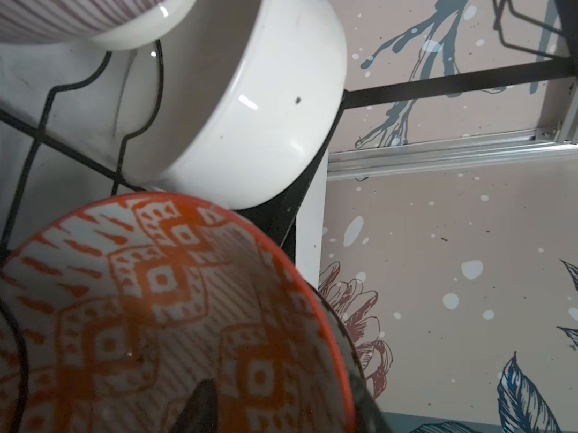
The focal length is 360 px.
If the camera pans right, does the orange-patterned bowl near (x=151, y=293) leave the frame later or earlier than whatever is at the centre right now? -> earlier
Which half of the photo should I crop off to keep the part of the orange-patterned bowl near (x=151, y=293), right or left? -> right
